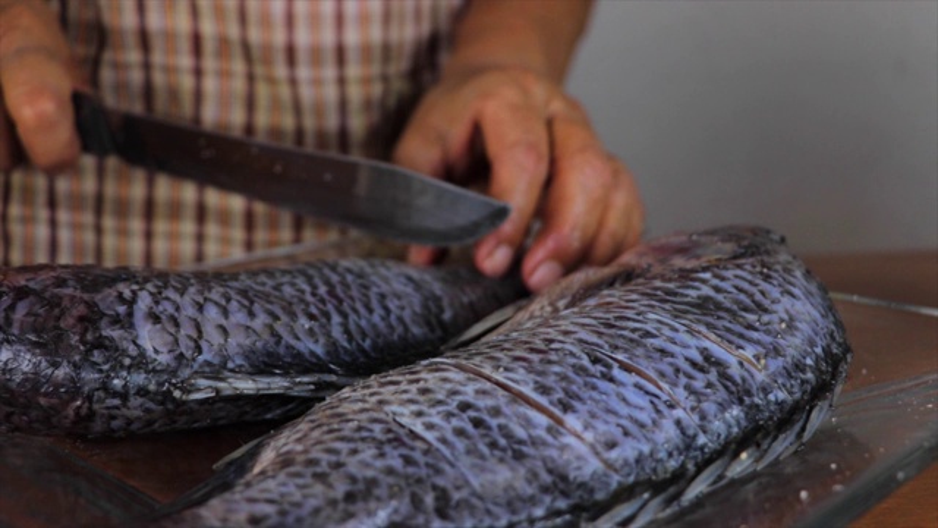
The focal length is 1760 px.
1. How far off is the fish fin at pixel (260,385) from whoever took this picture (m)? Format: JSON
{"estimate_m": 0.599}
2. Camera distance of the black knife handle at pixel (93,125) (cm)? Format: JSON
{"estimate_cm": 80.4}
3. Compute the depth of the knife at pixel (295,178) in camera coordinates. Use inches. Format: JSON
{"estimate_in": 30.7}
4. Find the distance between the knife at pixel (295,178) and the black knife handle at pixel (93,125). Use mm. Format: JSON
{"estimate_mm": 101}
